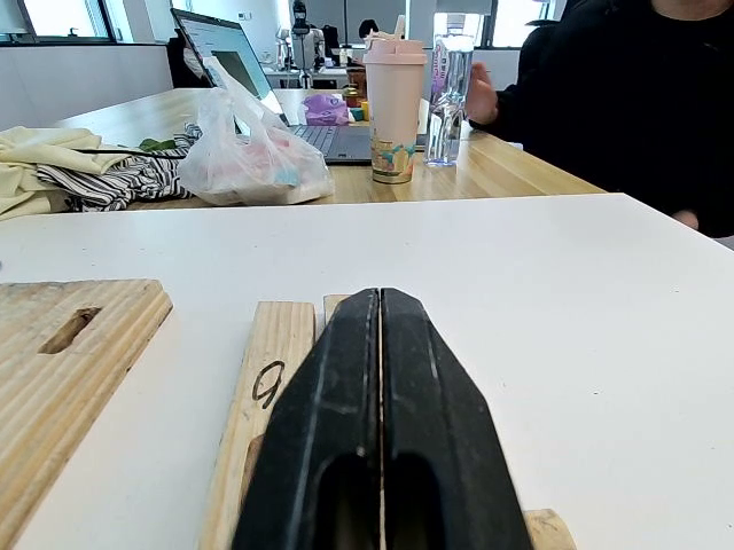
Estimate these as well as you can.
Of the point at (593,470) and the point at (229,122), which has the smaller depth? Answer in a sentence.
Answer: Weighing the point at (593,470) against the point at (229,122) for camera distance, the nearer is the point at (593,470).
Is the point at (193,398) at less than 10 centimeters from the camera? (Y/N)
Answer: N.
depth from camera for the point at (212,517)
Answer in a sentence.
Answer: The point at (212,517) sits 11.9 centimeters from the camera.
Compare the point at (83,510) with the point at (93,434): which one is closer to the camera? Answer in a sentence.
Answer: Measured from the camera, the closer of the point at (83,510) and the point at (93,434) is the point at (83,510).
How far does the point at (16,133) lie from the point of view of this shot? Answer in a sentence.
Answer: The camera's distance to the point at (16,133) comes out to 40.7 centimeters.
